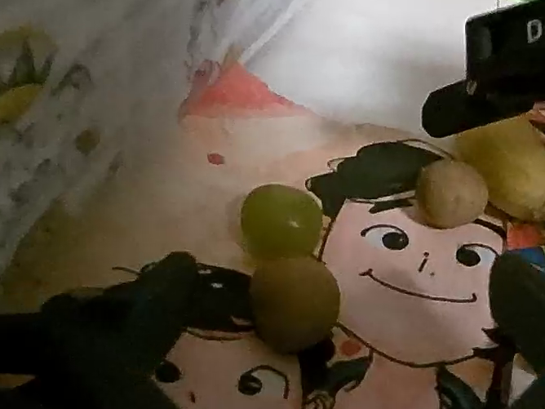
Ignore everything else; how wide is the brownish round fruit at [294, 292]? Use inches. 1.0 in
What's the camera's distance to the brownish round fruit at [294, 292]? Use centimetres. 16.2 cm
